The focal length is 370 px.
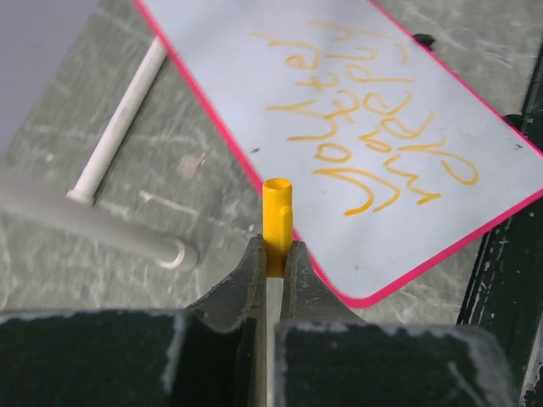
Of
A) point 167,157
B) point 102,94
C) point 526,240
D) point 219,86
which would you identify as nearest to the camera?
point 219,86

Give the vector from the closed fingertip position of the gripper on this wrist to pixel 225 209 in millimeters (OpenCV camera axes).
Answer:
(-64, -10, 330)

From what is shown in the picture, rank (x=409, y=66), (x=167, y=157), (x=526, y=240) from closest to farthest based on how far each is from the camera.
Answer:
(x=526, y=240) → (x=409, y=66) → (x=167, y=157)

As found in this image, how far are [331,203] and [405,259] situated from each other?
0.067 metres

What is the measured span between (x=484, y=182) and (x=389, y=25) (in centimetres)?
25.2

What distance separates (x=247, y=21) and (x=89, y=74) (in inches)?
14.24

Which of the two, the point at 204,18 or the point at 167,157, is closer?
the point at 204,18

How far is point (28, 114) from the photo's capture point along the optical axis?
63.4 cm

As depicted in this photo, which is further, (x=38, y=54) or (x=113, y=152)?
(x=38, y=54)

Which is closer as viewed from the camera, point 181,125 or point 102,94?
point 181,125

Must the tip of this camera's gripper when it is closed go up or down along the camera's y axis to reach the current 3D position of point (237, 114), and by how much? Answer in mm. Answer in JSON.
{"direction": "up", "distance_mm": 92}

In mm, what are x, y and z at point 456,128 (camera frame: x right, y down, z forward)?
(187, -76, 356)

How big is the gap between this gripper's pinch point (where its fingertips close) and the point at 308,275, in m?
0.046

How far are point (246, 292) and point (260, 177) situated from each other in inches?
7.34

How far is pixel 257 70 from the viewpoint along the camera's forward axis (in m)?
0.345

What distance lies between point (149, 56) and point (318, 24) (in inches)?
11.15

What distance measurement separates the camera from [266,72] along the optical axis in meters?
0.347

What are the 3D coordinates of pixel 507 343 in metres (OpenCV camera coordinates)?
(0.236, 0.141, 0.346)

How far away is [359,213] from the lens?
271mm

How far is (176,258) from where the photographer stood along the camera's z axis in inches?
16.50

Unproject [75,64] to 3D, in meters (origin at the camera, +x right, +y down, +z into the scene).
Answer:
(-0.331, -0.235, 0.642)

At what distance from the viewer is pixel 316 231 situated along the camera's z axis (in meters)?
0.254

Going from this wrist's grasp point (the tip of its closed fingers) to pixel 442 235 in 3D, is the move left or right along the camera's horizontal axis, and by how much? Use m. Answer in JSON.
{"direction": "right", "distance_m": 0.127}

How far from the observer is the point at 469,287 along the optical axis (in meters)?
0.376

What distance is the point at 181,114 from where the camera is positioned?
548mm

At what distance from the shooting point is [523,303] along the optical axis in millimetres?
351

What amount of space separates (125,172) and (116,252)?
0.116 metres
